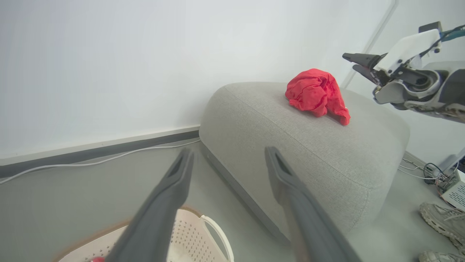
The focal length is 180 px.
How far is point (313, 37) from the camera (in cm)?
93.2
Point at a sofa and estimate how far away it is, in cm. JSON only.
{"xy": [345, 153], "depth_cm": 39.1}
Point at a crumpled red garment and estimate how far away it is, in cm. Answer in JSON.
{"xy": [314, 91], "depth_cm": 44.7}
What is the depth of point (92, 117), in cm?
52.7
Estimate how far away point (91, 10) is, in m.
0.381
